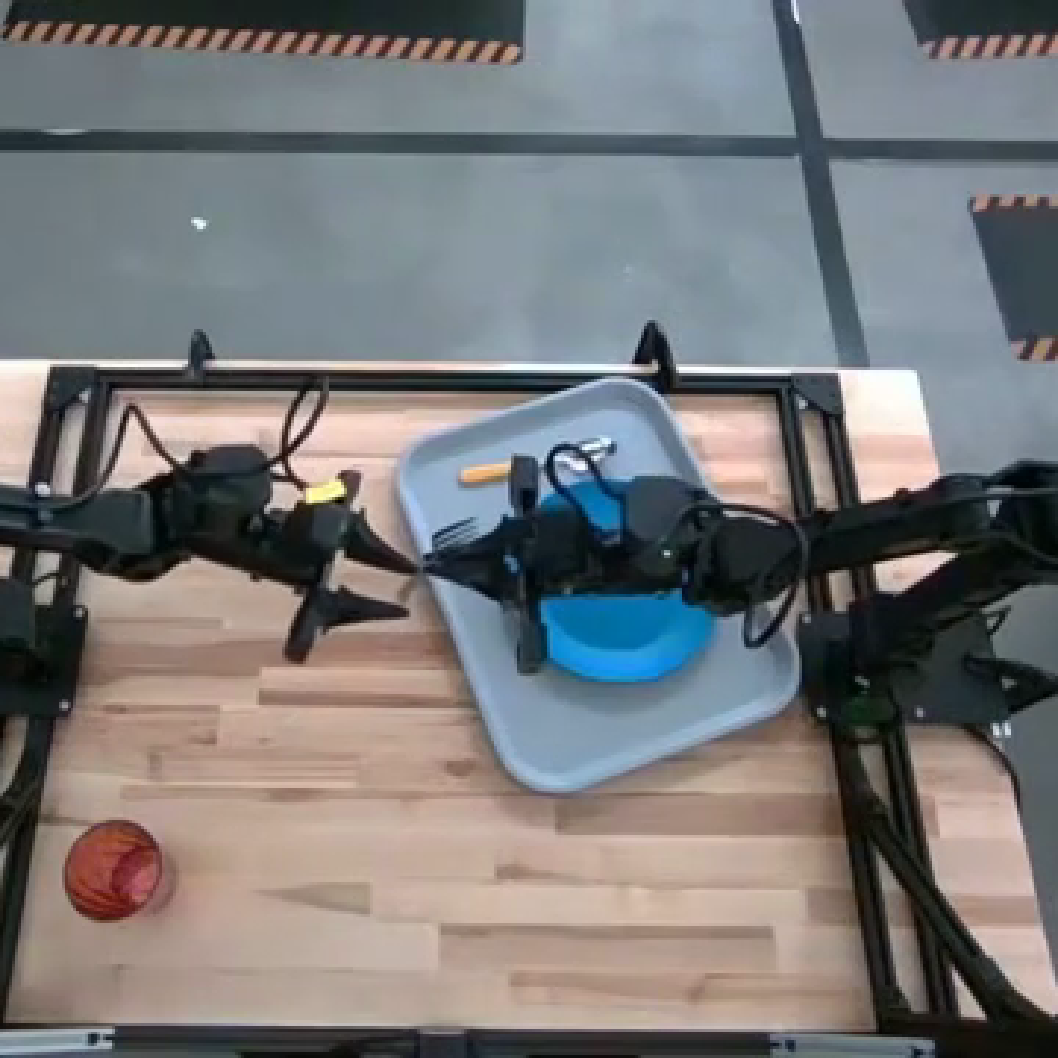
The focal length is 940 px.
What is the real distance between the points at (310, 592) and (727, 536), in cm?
36.2
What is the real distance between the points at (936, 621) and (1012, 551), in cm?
18.4
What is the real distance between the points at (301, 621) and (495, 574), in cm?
16.9
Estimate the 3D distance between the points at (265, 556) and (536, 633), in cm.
24.5
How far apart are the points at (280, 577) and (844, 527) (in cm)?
47.0
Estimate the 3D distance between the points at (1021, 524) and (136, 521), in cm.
70.5
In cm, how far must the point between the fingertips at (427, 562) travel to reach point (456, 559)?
2.5
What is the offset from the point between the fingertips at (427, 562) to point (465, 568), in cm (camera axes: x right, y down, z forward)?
3.2, 0.4, -1.2
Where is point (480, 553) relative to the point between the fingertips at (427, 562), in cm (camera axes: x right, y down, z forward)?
4.5, -0.8, -0.6
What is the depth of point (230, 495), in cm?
75.0
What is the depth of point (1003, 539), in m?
0.670
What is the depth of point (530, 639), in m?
0.746
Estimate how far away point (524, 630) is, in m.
0.749
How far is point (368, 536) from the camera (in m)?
0.863
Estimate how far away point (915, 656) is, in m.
0.892
